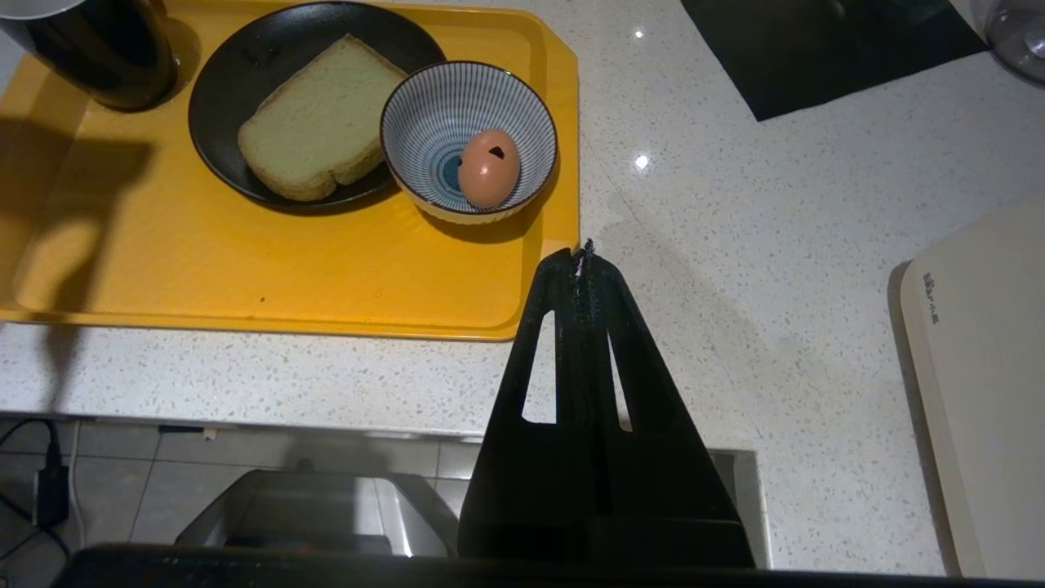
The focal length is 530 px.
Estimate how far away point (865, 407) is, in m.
0.36
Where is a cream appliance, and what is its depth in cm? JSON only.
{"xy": [979, 368], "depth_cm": 30.3}
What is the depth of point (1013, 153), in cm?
45.1
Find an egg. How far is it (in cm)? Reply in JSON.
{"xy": [489, 167], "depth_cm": 33.9}
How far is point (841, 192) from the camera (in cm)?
42.9
